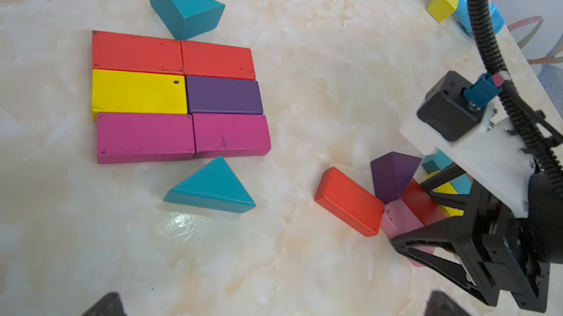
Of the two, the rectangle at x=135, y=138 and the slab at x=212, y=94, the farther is the slab.
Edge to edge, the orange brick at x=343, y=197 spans 3.3 cm.
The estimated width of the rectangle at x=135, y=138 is 3.0 cm.
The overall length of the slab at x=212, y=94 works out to 5.9 cm.
